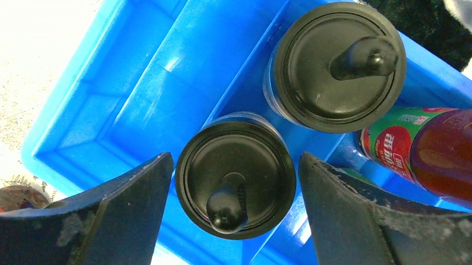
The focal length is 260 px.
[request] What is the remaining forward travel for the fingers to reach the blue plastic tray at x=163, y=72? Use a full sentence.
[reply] Projected onto the approach axis, the distance from the fingertips to the blue plastic tray at x=163, y=72 comes to 108 mm.
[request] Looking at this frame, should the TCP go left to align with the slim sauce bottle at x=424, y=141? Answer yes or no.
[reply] no
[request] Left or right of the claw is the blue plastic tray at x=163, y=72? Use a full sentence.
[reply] With the gripper as reference, the blue plastic tray at x=163, y=72 sits to the left.
